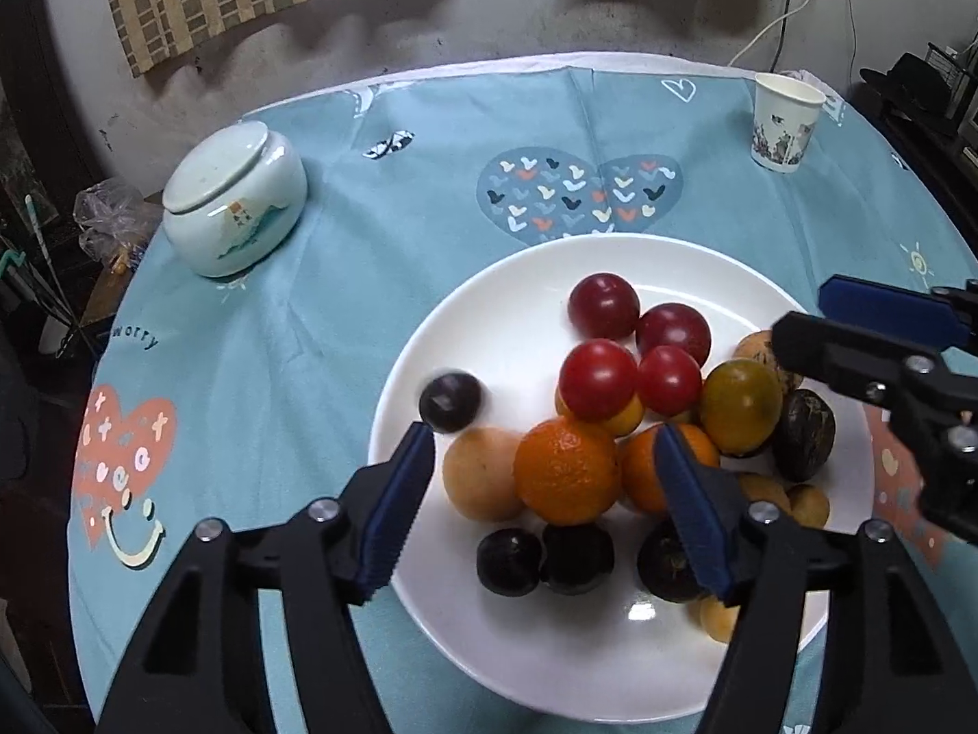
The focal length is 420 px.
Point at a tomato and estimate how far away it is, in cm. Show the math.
Pixel: (597, 380)
Endpoints: (568, 409), (627, 350)
Apparent size = √((627 − 568)² + (409 − 350)²) = 83 px
True size ≈ 3.3 cm
Distance from the camera = focal length × true size ÷ apparent size = 420 × 3.3 ÷ 83 = 16.7 cm
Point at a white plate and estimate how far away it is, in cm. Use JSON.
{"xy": [616, 652], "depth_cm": 14.4}
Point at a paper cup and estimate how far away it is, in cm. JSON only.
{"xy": [787, 105], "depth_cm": 28.2}
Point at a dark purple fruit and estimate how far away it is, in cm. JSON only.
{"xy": [509, 556], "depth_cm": 15.2}
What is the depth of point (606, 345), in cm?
17.0
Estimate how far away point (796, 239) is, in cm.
28.7
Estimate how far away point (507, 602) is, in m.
0.16
